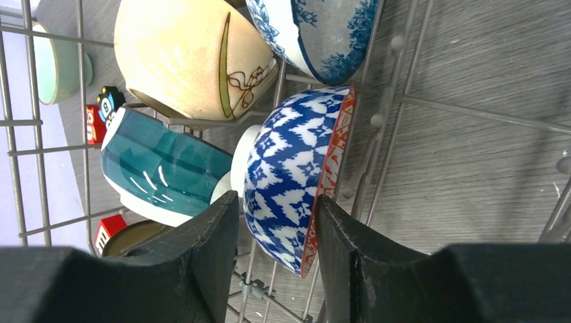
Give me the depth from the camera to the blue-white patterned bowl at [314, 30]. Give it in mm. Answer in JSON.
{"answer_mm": 186}
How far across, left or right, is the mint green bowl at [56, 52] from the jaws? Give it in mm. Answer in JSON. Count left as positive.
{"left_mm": 315}
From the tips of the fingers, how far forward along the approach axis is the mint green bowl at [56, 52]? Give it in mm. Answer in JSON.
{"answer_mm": 303}
